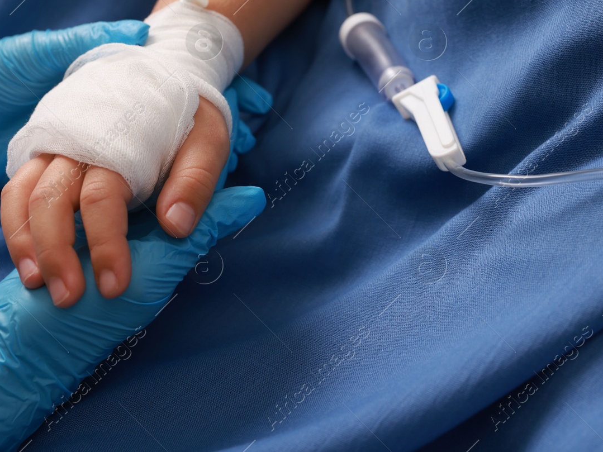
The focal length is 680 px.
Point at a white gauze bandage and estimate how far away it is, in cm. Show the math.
Position in the image: (137, 99)
Opposite edges: (10, 176), (238, 33)
Apparent size = √((238 - 10)² + (176 - 33)²) = 269 px
True size ≈ 13.1 cm
Distance = focal length · true size / apparent size = 680 · 13.1 / 269 = 33.1 cm
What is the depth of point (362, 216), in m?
0.348
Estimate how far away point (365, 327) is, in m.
0.312
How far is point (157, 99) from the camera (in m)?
0.327
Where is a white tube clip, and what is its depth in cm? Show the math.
Position in the image: (432, 122)
Opposite edges: (411, 85), (456, 166)
Apparent size = √((456 - 411)² + (166 - 85)²) = 93 px
True size ≈ 4.6 cm
Distance = focal length · true size / apparent size = 680 · 4.6 / 93 = 33.6 cm
